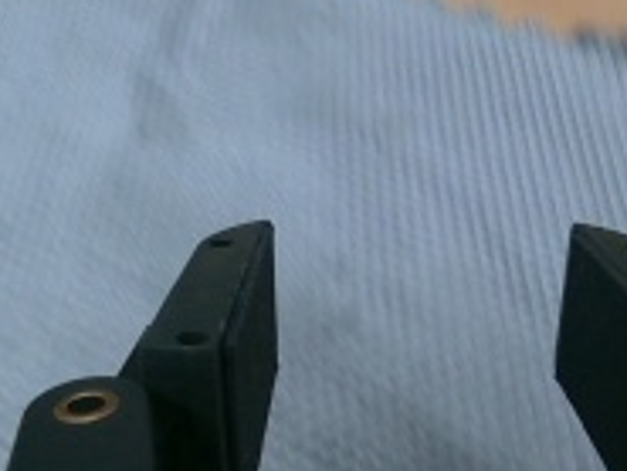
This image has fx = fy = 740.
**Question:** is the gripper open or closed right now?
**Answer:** it's open

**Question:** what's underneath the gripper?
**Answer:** a light blue ribbed cloth

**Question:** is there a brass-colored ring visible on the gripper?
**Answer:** yes, on the left side

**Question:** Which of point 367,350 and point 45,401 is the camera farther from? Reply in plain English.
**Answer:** Looks like point 367,350.

